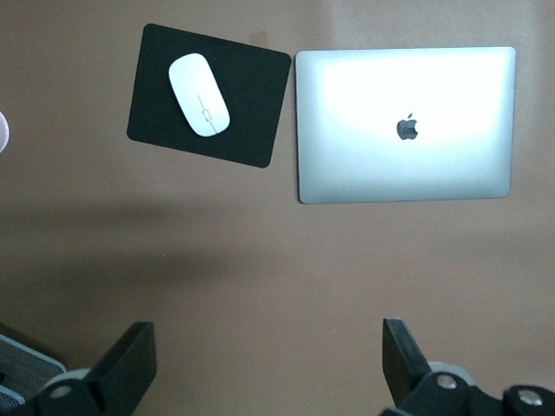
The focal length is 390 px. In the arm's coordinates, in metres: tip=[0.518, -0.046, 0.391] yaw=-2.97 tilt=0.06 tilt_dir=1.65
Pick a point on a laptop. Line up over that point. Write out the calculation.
Laptop: pixel (399, 124)
Going straight down, the gripper lands at: (290, 185)
Gap right in the image ≈ 0.154 m
Gap up in the image ≈ 0.083 m
Image right, in the arm's axes = (cos(yaw), sin(yaw)) = (cos(-2.97), sin(-2.97)) = (-0.985, -0.171)
Image up, in the arm's axes = (-sin(yaw), cos(yaw)) = (0.171, -0.985)
Move = gap right × image right + gap up × image up = 0.154 × (-0.985, -0.171) + 0.083 × (0.171, -0.985) = (-0.137, -0.108) m
Target = tip + move = (0.518, -0.046) + (-0.137, -0.108) = (0.381, -0.154) m
Length of the move = √((-0.137)² + (-0.108)²) = 0.174 m
Lined up before moving (within 0.02 m)? 0.174 ≥ 0.02, so no
